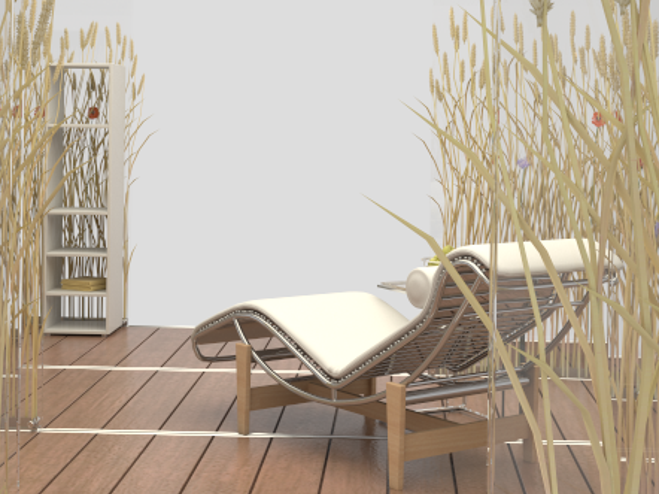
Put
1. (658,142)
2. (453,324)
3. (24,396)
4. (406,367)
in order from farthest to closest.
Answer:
1. (24,396)
2. (406,367)
3. (453,324)
4. (658,142)

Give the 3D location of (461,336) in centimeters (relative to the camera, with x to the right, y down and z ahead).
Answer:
(45, 30, 455)

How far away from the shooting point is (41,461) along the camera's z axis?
466 centimetres

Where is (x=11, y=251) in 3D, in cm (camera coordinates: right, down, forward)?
(-60, 1, 251)

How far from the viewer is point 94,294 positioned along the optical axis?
720 centimetres

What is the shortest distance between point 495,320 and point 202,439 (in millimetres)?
3923

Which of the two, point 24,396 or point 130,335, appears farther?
point 130,335

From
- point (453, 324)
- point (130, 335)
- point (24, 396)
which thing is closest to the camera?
point (453, 324)

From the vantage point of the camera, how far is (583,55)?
1.15 meters

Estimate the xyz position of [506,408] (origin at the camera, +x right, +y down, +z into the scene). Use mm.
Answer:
(156, 141, 1180)

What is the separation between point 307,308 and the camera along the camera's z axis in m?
5.05

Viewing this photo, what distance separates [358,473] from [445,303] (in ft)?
2.32

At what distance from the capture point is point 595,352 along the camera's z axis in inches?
46.1

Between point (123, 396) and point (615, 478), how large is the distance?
4.71m

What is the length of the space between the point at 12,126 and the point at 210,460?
2.40 metres

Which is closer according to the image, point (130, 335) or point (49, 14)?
point (49, 14)

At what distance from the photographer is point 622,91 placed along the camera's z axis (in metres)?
1.15

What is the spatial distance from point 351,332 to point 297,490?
78cm

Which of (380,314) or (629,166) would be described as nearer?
(629,166)

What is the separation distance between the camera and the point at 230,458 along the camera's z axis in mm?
4724

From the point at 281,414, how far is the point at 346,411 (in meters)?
0.27

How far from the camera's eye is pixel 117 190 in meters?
7.30

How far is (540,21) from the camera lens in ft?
3.76
